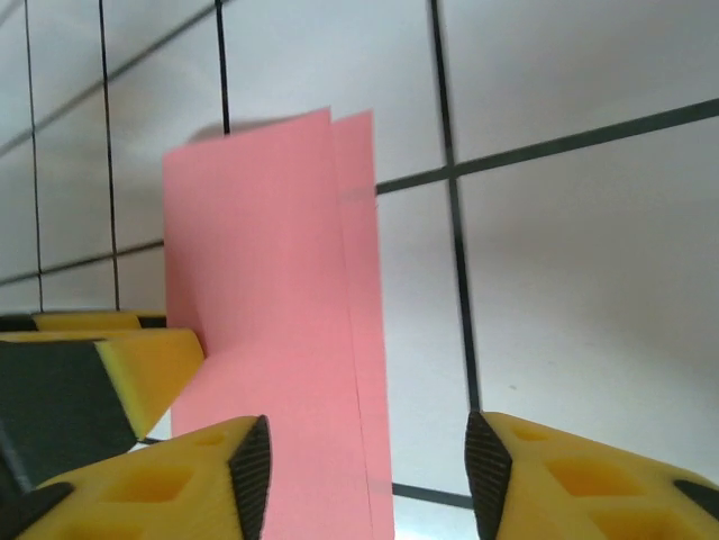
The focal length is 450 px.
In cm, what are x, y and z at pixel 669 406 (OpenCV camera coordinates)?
(7.5, 3.2, 10.6)

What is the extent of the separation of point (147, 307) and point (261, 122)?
11.5cm

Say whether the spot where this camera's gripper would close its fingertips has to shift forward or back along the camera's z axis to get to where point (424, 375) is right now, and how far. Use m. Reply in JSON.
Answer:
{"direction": "forward", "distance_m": 0.048}

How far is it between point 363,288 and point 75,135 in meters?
0.230

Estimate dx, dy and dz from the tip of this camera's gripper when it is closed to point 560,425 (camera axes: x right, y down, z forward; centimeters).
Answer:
(5.2, 0.6, 2.6)

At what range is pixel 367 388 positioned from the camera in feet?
0.503

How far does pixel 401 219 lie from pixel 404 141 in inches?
1.01

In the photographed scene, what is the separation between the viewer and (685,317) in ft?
0.340

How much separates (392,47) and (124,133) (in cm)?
16.7

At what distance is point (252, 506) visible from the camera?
85mm

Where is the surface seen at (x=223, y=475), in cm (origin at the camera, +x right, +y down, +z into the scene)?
(-2.1, 3.2, 7.0)

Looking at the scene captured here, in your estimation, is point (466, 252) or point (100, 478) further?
point (466, 252)

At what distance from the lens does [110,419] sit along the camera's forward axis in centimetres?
13.8

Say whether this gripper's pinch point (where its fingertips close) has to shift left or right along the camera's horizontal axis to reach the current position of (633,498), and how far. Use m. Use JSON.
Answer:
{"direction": "right", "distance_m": 0.035}

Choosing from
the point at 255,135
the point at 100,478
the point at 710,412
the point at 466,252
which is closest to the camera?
the point at 100,478

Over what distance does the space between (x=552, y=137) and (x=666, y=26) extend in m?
0.034

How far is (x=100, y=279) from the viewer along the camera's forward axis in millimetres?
254

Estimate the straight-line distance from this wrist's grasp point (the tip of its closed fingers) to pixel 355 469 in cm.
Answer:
7.2

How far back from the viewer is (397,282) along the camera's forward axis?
147mm

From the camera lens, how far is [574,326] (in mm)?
117

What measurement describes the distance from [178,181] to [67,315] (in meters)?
0.076

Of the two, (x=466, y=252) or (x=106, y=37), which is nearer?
(x=466, y=252)

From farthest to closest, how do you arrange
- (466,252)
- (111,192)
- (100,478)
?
(111,192), (466,252), (100,478)

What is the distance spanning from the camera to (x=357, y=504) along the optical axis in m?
0.156

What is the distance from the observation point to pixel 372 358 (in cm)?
15.2

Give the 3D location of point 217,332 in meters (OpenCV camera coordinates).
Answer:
(-0.063, 0.025, 0.196)

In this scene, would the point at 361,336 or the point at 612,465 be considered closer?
the point at 612,465
